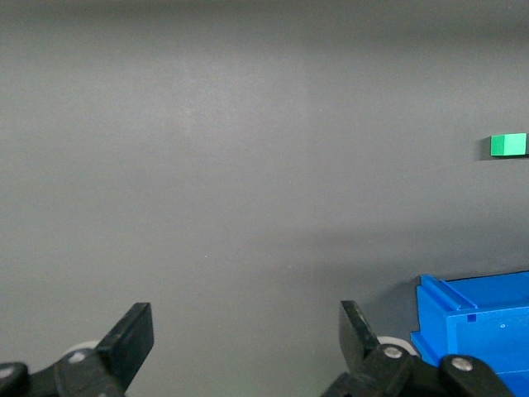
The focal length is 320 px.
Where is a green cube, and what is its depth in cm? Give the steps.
Pixel: (509, 144)
Opposite edges: (508, 134), (508, 155)
Span in the image = 155 − 134 = 21 px
Actual span ≈ 3.6 cm
Depth = focal length × actual span / span in the image = 320 × 3.6 / 21 = 54.9 cm
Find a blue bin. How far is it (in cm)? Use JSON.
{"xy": [476, 318], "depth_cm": 46.1}
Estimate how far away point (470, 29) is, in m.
0.533
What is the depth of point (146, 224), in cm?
60.2
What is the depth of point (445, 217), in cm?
58.5
